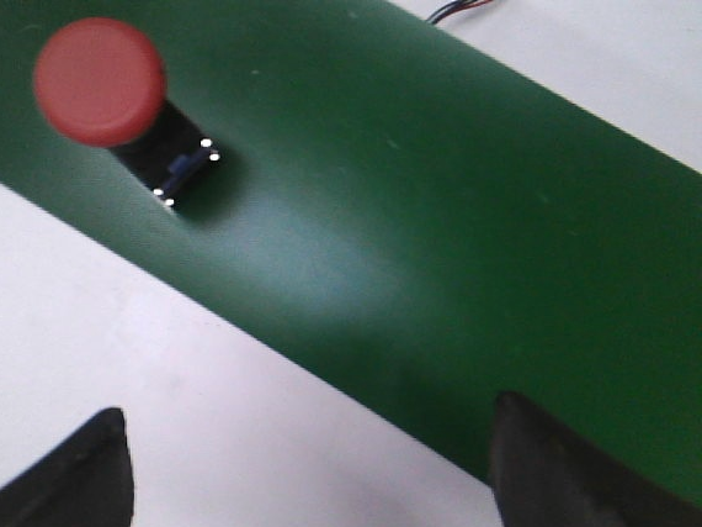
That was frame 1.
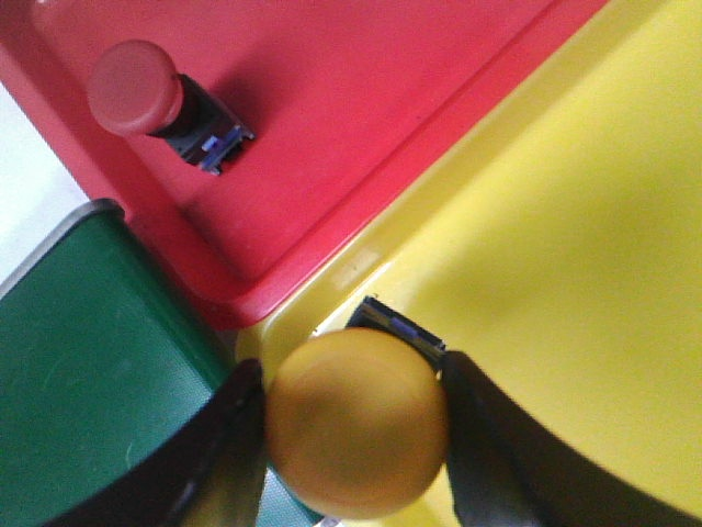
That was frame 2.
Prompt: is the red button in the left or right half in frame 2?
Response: Left.

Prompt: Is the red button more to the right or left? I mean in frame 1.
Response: Left.

